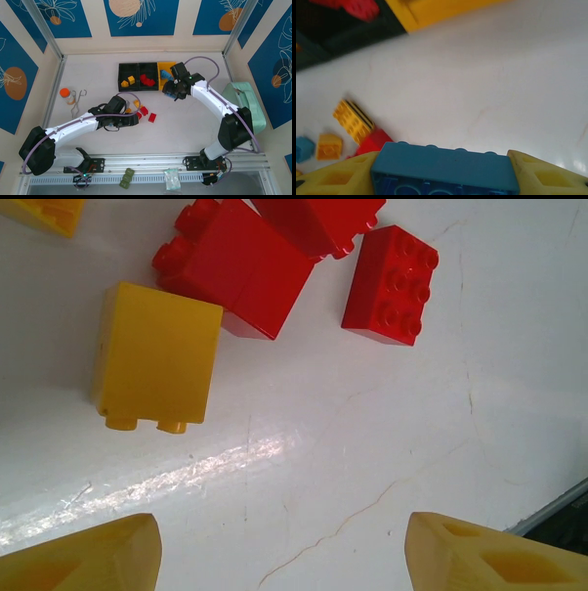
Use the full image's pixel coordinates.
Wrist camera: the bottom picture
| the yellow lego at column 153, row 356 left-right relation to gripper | Left. |
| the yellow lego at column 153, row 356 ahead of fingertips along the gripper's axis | 4 cm. |
